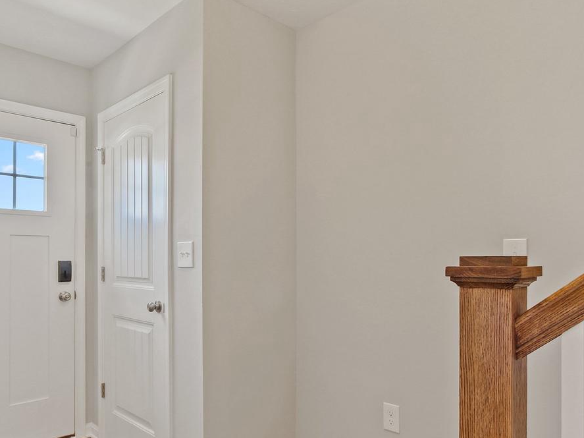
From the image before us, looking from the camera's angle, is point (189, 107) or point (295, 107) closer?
point (189, 107)

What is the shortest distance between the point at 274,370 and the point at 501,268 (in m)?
1.75

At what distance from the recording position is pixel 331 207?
2388 millimetres

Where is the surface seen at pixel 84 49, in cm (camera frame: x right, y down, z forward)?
(-127, -103, 276)

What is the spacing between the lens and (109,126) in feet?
9.19

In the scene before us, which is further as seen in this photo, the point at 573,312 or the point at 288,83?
the point at 288,83

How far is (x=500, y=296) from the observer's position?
86 cm

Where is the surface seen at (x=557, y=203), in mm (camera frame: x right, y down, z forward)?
(925, -47, 1715)

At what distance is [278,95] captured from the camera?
2.51 metres

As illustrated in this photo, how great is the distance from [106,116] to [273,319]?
5.36 ft

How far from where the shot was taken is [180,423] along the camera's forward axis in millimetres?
2139

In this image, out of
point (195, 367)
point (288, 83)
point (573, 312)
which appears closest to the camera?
point (573, 312)

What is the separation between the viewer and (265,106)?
95.8 inches

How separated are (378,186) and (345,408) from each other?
1.10 metres

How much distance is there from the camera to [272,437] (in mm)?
2336

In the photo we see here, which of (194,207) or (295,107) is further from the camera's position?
(295,107)

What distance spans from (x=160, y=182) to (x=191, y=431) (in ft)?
4.06

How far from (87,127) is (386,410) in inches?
98.0

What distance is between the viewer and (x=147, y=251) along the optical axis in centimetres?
241

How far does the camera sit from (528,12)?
5.98 ft

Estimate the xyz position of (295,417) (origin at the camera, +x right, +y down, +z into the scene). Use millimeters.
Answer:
(13, 1092, 2470)

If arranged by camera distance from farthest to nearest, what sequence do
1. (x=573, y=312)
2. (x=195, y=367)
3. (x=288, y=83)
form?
(x=288, y=83), (x=195, y=367), (x=573, y=312)

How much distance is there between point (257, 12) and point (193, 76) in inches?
21.0
